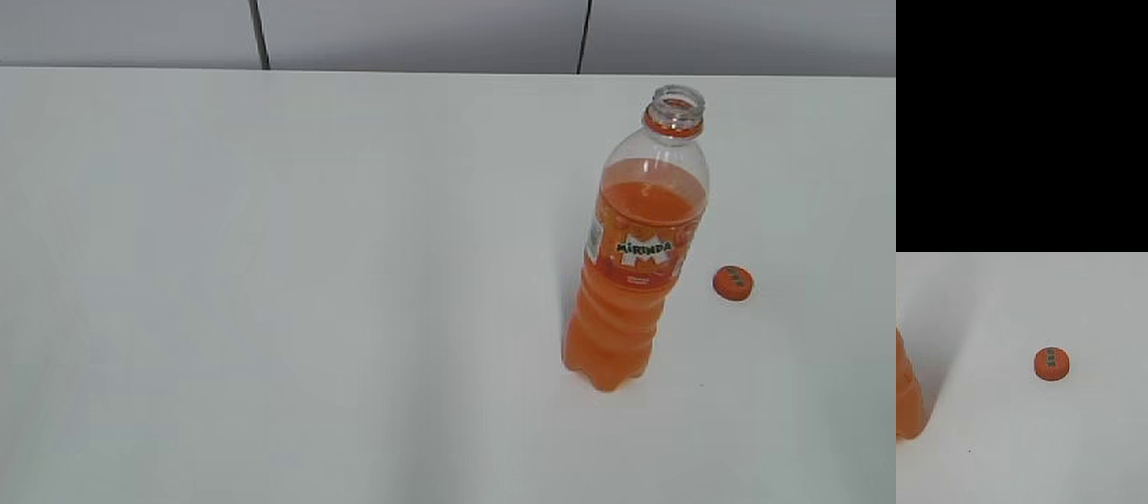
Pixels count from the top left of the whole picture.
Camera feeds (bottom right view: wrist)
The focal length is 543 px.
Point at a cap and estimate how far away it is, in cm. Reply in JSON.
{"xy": [1051, 363], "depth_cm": 45.2}
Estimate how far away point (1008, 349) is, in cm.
48.3
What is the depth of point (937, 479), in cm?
39.8
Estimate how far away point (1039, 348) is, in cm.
48.6
